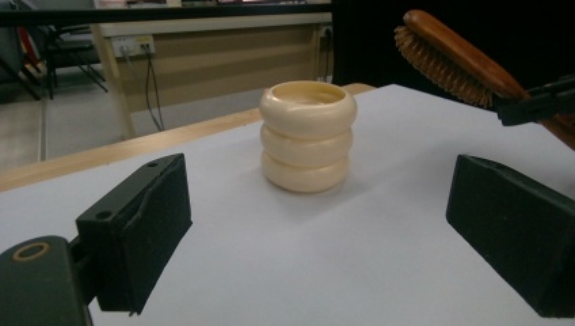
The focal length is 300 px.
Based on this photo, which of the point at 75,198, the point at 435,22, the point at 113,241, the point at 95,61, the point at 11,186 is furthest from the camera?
the point at 95,61

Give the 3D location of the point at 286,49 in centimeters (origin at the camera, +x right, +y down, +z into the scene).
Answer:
(-0.4, -67.9, 176.1)

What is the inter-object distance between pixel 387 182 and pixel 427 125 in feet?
0.661

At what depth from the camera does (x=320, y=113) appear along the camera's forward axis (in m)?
0.276

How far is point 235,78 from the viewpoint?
1664 mm

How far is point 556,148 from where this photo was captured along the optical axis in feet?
1.369

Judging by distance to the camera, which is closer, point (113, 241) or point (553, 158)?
point (113, 241)

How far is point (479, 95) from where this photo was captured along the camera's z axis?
11.38 inches

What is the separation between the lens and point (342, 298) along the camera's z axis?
0.216 meters

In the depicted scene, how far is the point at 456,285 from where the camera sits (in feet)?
0.743

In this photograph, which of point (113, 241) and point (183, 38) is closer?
point (113, 241)

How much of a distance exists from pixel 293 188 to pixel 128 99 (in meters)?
1.385

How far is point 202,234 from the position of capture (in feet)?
0.884

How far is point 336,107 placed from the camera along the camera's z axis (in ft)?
0.924

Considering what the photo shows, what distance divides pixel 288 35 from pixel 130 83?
900mm

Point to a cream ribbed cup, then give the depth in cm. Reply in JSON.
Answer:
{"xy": [308, 133], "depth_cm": 28.1}

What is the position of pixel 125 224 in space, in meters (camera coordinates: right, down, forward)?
(-0.036, 0.014, 0.065)

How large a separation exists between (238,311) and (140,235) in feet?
0.535
